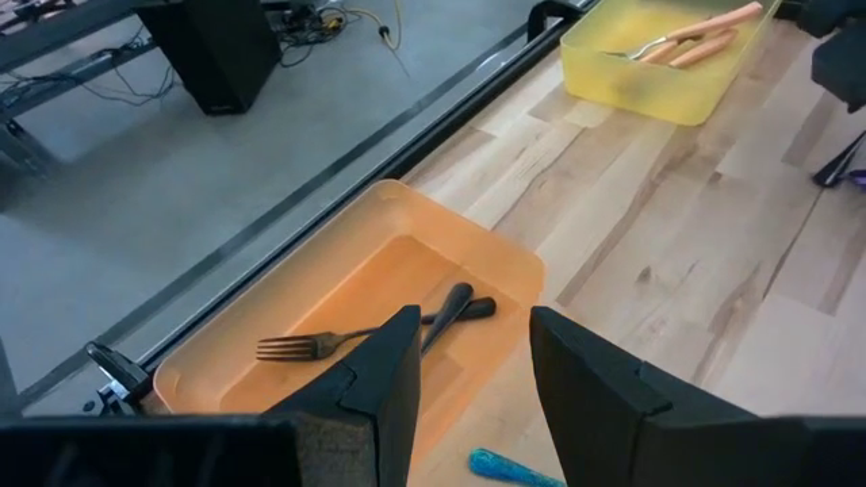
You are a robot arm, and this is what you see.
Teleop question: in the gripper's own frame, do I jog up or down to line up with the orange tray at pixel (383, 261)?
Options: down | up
down
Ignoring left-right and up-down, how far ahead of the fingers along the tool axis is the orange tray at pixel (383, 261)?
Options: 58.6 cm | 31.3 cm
31.3 cm
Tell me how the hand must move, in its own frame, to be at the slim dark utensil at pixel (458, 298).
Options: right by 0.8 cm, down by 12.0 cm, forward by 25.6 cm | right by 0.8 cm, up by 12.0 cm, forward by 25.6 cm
right by 0.8 cm, down by 12.0 cm, forward by 25.6 cm
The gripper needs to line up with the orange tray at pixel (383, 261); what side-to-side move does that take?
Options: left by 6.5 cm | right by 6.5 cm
left by 6.5 cm
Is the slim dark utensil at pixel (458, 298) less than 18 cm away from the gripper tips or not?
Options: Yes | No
No
